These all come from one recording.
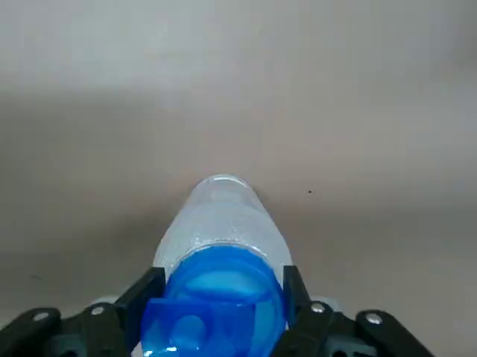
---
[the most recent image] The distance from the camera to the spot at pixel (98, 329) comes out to 9 centimetres.
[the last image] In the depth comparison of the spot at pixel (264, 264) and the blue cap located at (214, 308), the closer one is the blue cap located at (214, 308).
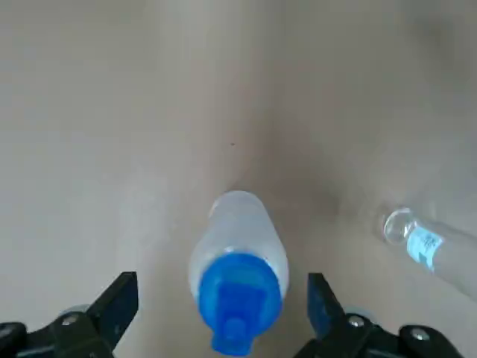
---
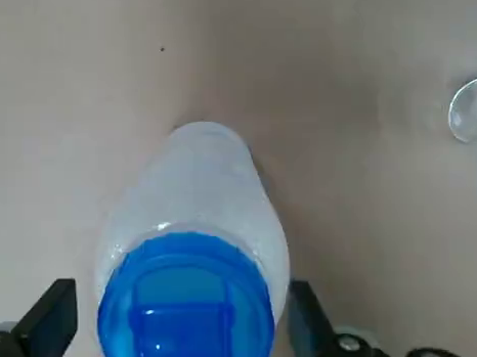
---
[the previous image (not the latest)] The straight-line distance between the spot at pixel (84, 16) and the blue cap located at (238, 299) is 46 centimetres.
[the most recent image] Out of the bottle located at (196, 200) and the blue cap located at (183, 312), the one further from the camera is the bottle.
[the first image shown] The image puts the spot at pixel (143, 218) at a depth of 38 centimetres.
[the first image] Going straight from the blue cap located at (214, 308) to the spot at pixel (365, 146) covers 30 centimetres.
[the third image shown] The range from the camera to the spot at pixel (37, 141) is 35 centimetres.
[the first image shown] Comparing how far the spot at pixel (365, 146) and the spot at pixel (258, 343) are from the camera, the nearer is the spot at pixel (258, 343).
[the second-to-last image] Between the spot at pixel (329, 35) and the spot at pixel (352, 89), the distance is 8 centimetres.
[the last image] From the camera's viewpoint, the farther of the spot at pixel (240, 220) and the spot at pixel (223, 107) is the spot at pixel (223, 107).
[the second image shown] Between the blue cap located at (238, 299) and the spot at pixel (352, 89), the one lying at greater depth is the spot at pixel (352, 89).
